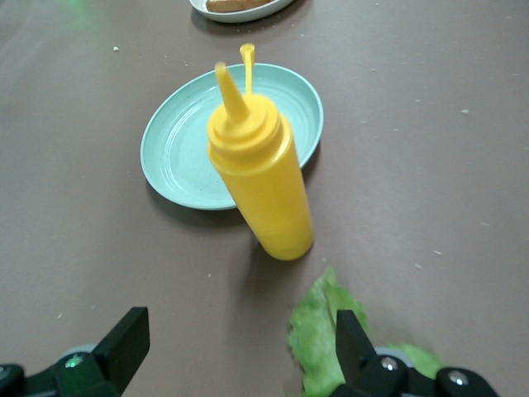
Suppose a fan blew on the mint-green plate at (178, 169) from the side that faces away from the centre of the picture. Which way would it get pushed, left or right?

right

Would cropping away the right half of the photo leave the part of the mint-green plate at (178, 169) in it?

yes

